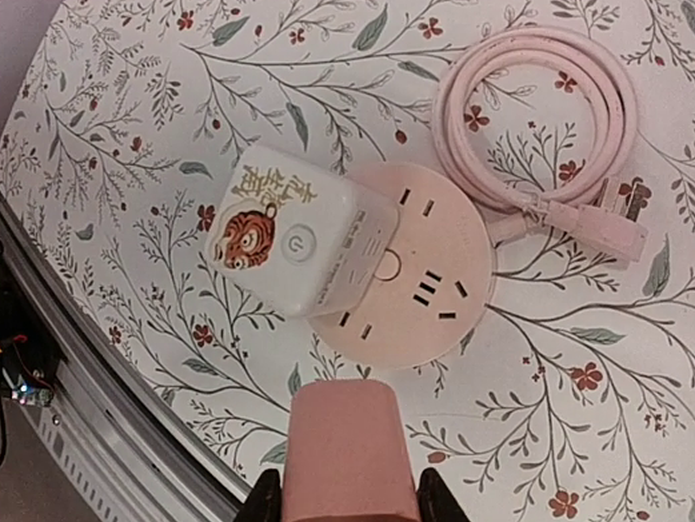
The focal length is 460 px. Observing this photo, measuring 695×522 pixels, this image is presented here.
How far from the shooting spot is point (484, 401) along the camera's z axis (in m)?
0.224

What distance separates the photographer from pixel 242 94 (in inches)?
11.14

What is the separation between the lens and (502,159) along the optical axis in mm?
223

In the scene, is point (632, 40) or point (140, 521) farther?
point (140, 521)

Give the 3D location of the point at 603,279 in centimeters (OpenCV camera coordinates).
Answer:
(12.8, 1.0, 20.3)

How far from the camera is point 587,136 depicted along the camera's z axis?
20.6cm

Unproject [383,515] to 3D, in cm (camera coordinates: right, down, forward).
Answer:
(0.6, 4.4, 7.0)

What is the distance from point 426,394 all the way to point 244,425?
12.1 cm

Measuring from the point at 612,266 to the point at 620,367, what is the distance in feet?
0.170

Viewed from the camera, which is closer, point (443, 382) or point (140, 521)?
point (443, 382)

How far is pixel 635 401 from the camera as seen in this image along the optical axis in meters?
0.194

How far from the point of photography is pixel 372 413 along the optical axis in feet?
0.316

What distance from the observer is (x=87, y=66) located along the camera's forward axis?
13.87 inches

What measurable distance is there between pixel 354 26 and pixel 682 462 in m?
0.315

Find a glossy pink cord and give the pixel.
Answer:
(536, 118)

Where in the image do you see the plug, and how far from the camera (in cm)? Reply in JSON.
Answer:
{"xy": [346, 465], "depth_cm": 8.2}

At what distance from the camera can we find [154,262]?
308 mm

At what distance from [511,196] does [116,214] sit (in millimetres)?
285

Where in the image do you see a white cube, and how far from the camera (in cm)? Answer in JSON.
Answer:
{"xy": [296, 238], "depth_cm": 16.3}

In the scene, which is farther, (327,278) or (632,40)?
(632,40)
